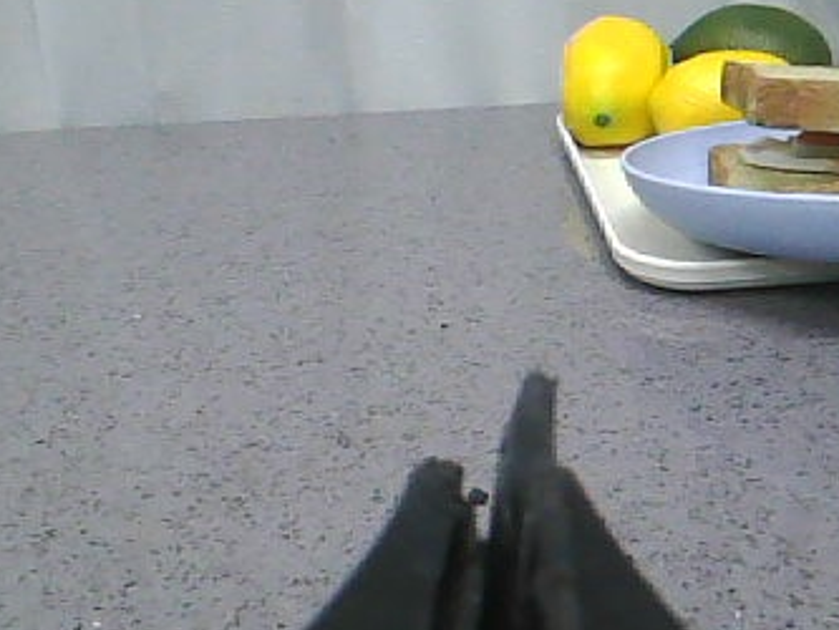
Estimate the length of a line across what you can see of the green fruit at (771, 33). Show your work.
True size ≈ 7.3 cm
Edge pixels: (684, 32), (822, 35)
Size in the image = √((822 − 684)² + (35 − 32)²) = 138 px
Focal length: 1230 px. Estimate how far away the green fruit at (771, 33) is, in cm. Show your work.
Distance = focal length × true size / size in the image = 1230 × 7.3 / 138 = 65.1 cm
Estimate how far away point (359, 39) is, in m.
0.77
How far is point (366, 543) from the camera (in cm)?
33.1
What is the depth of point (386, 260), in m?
0.53
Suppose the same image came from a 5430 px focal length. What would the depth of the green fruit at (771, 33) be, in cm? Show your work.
Distance = focal length × true size / size in the image = 5430 × 7.3 / 138 = 287.2 cm
